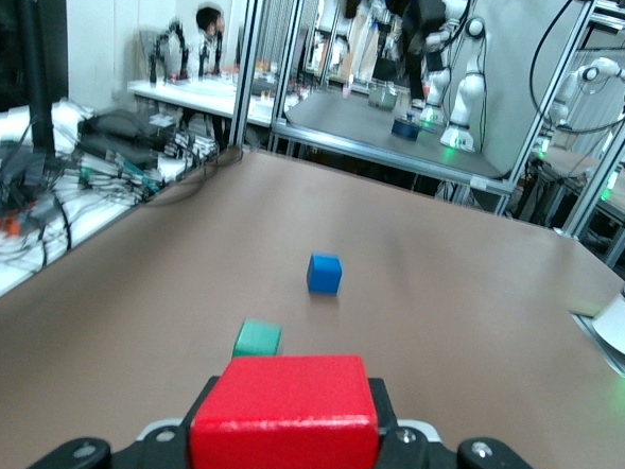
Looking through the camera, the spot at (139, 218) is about 81.3 cm away.
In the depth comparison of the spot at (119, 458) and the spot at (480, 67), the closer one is the spot at (119, 458).
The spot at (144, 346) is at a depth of 51.0 cm.
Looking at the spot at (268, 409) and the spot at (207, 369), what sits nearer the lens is the spot at (268, 409).
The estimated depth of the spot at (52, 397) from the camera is 41.8 cm.
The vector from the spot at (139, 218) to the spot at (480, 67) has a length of 235.6 cm.
